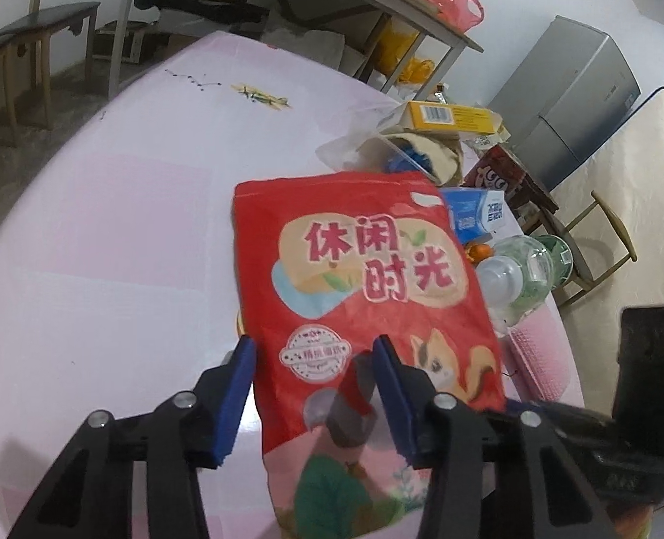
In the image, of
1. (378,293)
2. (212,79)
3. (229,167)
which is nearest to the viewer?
(378,293)

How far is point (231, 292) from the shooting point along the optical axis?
147 millimetres

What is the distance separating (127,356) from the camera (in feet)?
0.34

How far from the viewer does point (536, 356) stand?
21.1cm

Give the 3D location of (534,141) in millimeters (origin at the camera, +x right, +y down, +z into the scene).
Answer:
(1318, -817, 1489)

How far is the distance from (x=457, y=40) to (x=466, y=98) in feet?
4.99

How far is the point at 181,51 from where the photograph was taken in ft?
0.97

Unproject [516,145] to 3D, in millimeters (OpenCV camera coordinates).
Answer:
(1196, -785, 1548)

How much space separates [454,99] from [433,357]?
2.41 metres

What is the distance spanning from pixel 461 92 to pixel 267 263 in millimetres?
2410

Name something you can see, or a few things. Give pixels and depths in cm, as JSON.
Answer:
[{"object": "red box", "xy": [501, 178], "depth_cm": 34.2}, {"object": "red snack bag", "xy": [359, 295], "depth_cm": 13.7}, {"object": "yellow carton", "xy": [452, 117], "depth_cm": 26.2}, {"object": "pink worktop", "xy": [105, 246], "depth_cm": 12.2}]

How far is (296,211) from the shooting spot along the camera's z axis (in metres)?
0.16

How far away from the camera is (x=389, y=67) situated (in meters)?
1.46

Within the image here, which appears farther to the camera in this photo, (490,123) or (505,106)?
(505,106)

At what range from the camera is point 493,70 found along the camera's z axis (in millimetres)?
1661

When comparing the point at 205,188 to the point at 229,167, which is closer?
the point at 205,188

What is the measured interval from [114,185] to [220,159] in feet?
0.27

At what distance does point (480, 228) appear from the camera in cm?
23.8
